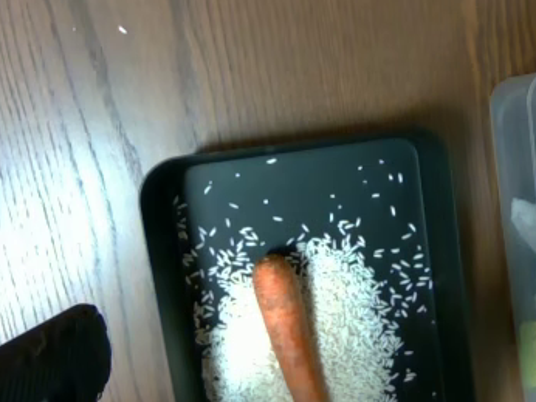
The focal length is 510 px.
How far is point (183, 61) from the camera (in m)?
0.324
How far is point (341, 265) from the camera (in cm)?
34.7
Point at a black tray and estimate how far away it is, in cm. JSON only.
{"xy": [293, 175], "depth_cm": 33.7}
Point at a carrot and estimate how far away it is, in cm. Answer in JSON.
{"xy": [276, 288], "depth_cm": 31.8}
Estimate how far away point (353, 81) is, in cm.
33.8
